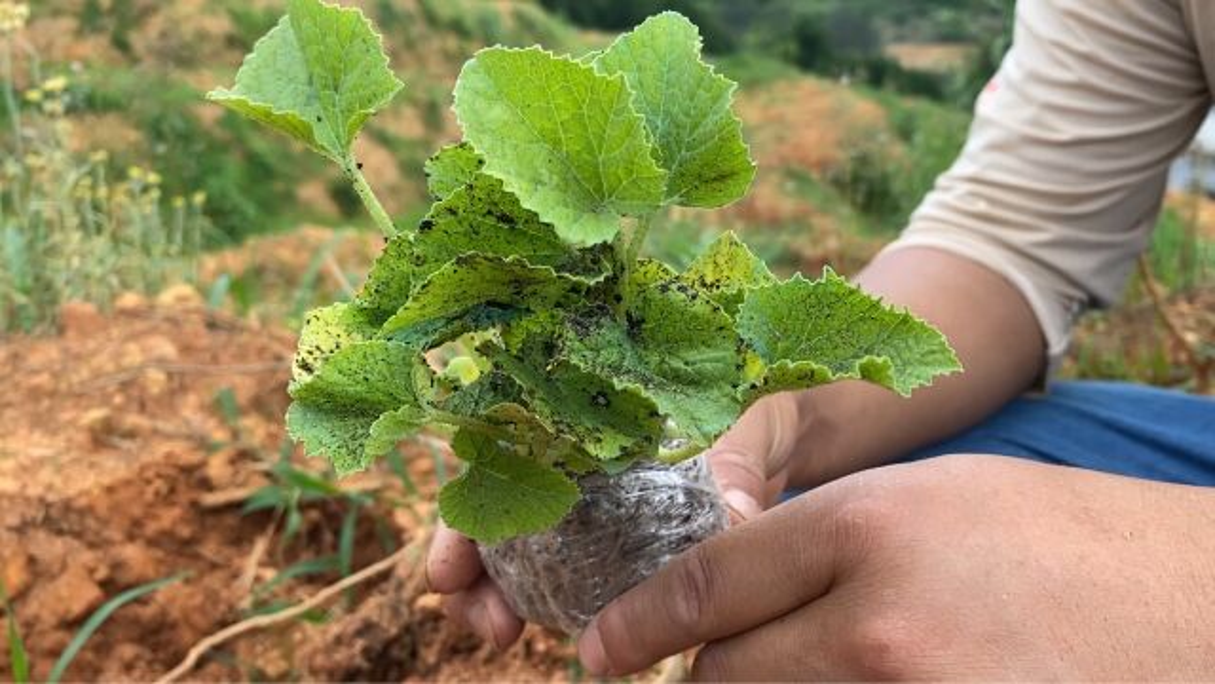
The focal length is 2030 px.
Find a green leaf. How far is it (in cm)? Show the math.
Position in the image: (467, 238)
Edges: (373, 266), (606, 246)
Apparent size = sqrt((606 - 373)^2 + (266 - 246)^2) = 234 px
Real size: about 6.2 cm
Distance = focal length * real size / apparent size = 2030 * 6.2 / 234 = 53.8 cm
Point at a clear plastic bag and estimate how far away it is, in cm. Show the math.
Position in the image: (608, 542)
Edges: (507, 599), (712, 481)
Apparent size = sqrt((712 - 507)^2 + (599 - 481)^2) = 237 px
Real size: about 7.4 cm
Distance = focal length * real size / apparent size = 2030 * 7.4 / 237 = 63.4 cm
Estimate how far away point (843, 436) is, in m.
0.837
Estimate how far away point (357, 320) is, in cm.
56.0
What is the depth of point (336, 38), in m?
0.562
